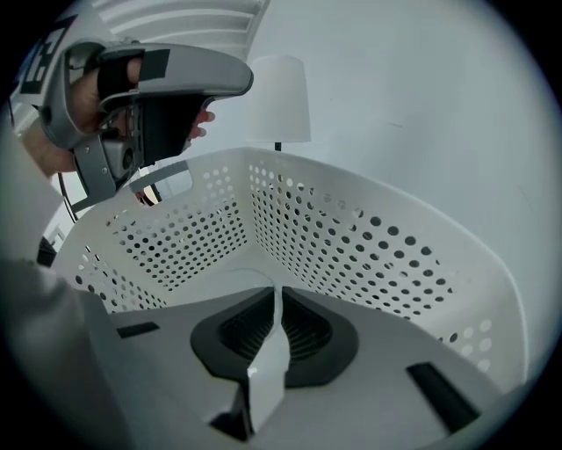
Q: Ranking the surface at 326,118 and the surface at 376,168 by distance from the camera, which comes out farther?
A: The surface at 326,118.
Q: Tell me whether the surface at 313,128 is closer to the camera than the surface at 269,114. (yes/no)
A: No.
Q: Give me the depth of the surface at 325,114. Round it. Spell it out.
A: Forty-eight centimetres.
Q: Camera-to-surface at 354,138 range? Round it. Spell it out.
A: Forty-two centimetres.
Q: From the camera, how far is the surface at 274,140? Round it. Spell it out.
A: Twenty-four centimetres.
Q: What's the 3D distance the surface at 269,114 to the surface at 376,168? Round it. Spell it out.
A: Forty-two centimetres.
